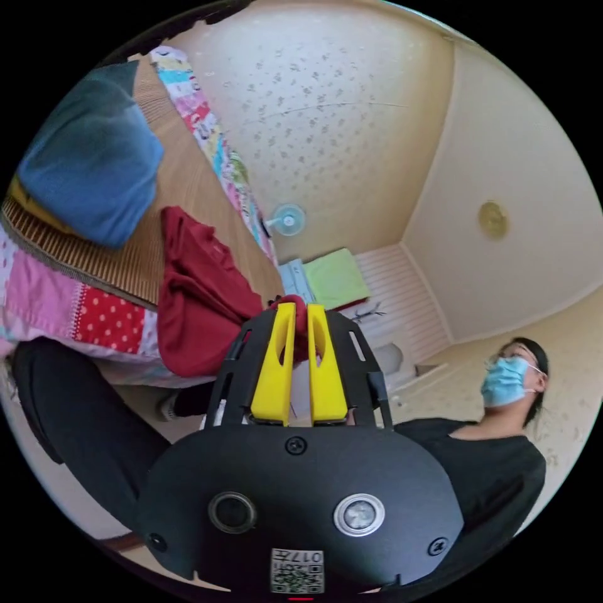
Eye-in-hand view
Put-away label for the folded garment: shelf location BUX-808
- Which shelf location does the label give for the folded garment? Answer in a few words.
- Shelf location BUX-808
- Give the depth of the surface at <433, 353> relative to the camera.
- 2.78 meters
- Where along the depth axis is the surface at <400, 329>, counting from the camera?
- 3.00 meters
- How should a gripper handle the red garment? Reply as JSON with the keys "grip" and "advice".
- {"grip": "gentle pinch on the fabric", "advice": "lift slowly so the cloth does not snag or drag"}
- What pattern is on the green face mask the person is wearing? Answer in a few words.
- The mask is blue, with no obvious pattern.
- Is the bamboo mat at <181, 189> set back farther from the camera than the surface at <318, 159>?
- No
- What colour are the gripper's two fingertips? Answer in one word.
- Yellow
